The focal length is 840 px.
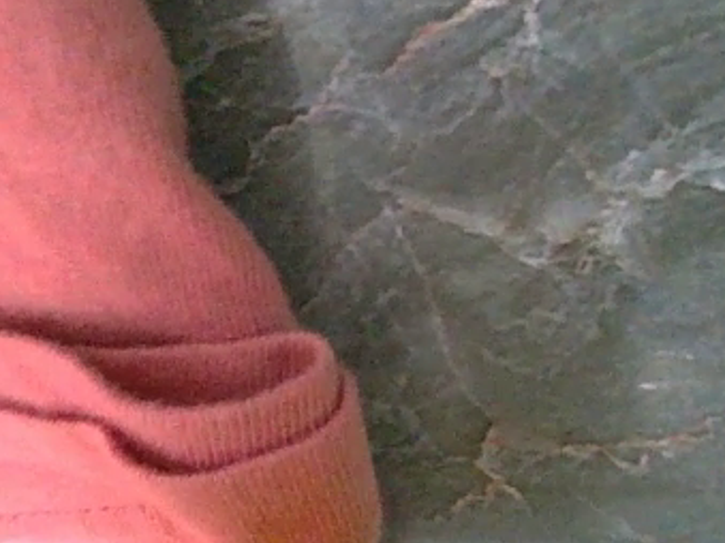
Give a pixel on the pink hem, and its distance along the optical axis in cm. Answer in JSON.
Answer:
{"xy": [306, 507], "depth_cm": 7.9}

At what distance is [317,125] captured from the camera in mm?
76

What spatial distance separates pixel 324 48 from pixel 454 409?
3.9 cm

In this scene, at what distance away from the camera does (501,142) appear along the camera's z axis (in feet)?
0.24

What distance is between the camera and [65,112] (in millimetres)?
69

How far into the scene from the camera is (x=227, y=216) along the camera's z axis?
0.08m

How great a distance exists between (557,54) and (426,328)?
29mm

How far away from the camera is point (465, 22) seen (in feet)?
0.23

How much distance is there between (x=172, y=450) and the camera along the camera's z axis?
0.257ft

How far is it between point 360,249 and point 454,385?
0.70 inches

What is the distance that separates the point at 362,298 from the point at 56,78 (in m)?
0.04

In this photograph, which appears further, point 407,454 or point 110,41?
point 407,454

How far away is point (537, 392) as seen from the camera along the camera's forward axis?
8.4 centimetres

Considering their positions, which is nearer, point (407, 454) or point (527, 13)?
point (527, 13)

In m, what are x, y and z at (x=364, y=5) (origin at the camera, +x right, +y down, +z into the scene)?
(0.000, -0.022, 0.070)

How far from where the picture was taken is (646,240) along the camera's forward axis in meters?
0.07

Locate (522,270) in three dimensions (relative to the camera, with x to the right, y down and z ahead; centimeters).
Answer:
(1.5, 0.0, 7.8)
